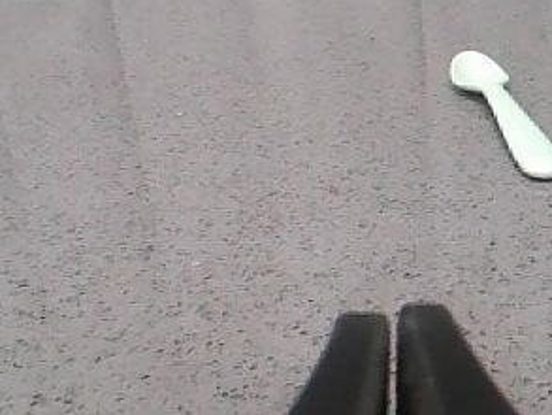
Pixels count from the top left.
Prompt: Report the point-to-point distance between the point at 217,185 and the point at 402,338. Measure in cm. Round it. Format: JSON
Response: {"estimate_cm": 35}

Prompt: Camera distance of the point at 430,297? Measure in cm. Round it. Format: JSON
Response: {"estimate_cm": 35}

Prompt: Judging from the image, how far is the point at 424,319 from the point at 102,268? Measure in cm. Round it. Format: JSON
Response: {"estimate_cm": 30}

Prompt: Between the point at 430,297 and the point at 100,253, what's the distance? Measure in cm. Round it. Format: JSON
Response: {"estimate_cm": 14}

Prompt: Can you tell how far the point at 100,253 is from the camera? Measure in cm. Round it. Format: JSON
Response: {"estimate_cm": 41}

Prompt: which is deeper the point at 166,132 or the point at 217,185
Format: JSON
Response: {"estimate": "point at 166,132"}

